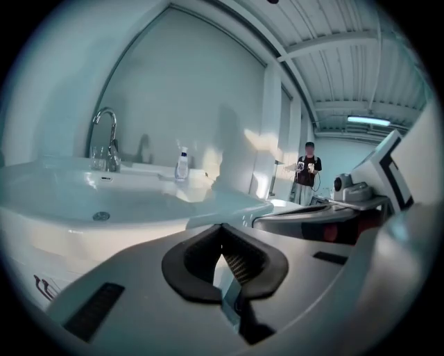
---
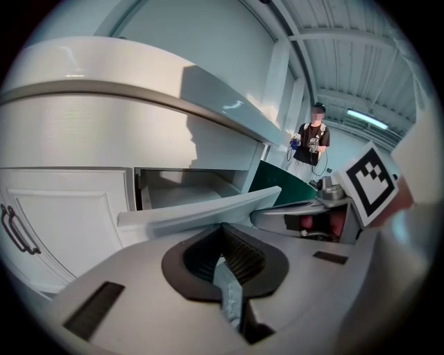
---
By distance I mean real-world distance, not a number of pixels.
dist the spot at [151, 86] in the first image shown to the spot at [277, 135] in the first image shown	1.361 m
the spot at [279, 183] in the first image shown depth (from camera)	1.854 m
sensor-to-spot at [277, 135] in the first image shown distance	1.178 m
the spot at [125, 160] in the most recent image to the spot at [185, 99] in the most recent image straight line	0.110 m
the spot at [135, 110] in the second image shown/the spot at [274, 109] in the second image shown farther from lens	the spot at [274, 109] in the second image shown
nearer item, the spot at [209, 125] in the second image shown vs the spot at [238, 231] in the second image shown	the spot at [238, 231] in the second image shown
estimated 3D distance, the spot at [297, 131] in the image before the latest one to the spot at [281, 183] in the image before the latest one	1.054 m
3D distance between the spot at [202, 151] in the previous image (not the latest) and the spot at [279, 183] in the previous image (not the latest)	1.675 m
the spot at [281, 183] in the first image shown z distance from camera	1.827 m
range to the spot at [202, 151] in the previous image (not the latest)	0.811 m
